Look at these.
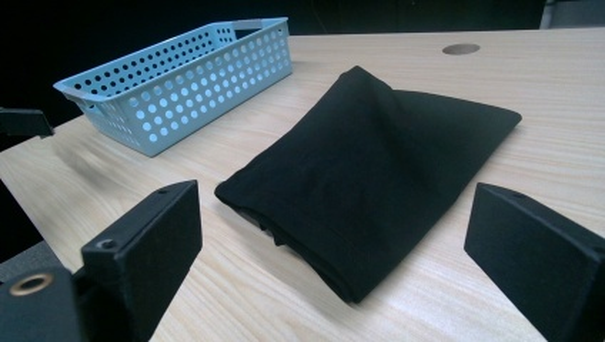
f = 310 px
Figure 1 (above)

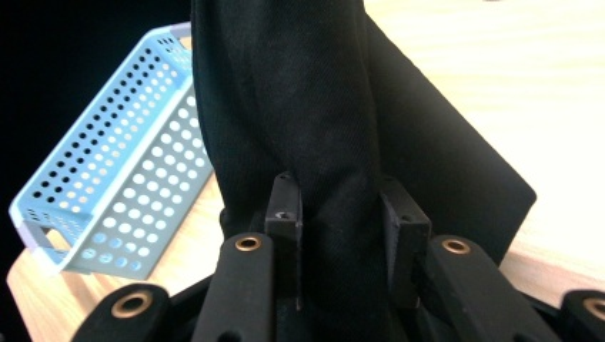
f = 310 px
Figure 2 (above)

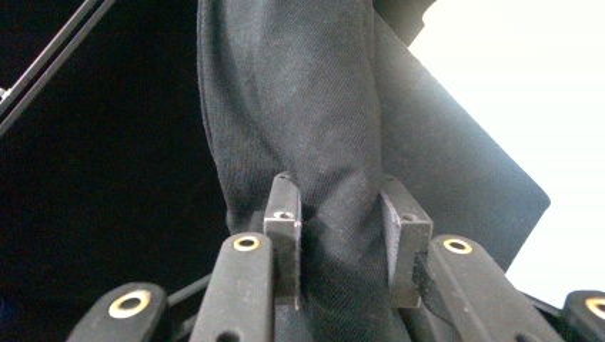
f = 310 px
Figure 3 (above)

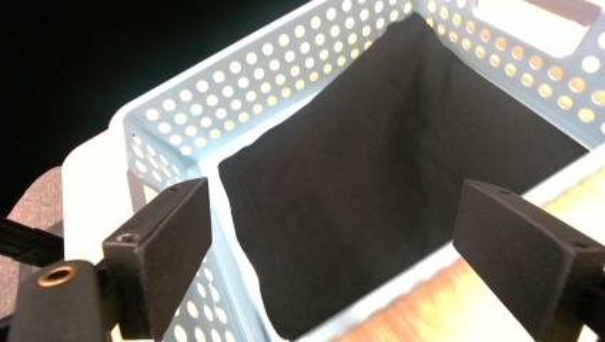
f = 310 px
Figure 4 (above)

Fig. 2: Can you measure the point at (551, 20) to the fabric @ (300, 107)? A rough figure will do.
I get 0.26 metres.
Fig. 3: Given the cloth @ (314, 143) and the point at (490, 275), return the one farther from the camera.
The cloth @ (314, 143), it's more distant.
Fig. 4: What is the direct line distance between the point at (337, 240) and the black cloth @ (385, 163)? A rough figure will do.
approx 0.06 metres
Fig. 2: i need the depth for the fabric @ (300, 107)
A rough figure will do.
Looks like 0.09 metres.
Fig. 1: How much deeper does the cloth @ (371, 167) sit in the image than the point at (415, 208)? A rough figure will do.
by 0.04 metres
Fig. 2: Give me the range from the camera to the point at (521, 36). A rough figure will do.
Maybe 0.24 metres.
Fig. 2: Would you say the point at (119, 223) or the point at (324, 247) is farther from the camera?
The point at (119, 223) sits farther back.
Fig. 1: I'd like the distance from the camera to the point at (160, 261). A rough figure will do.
That's 0.07 metres.
